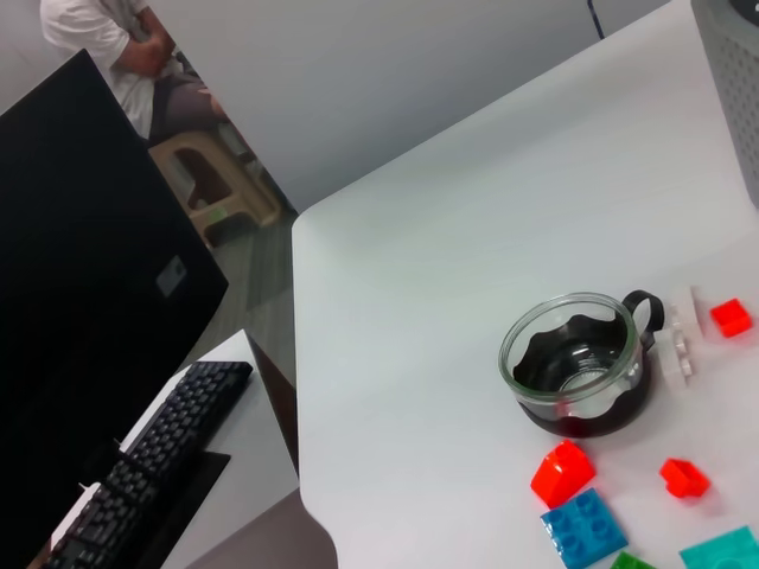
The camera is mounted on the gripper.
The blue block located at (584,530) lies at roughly 34.8 centimetres from the camera.
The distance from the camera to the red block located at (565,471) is 36.9 centimetres.
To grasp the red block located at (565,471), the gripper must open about 2.2 centimetres.
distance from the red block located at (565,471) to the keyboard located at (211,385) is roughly 65.1 centimetres
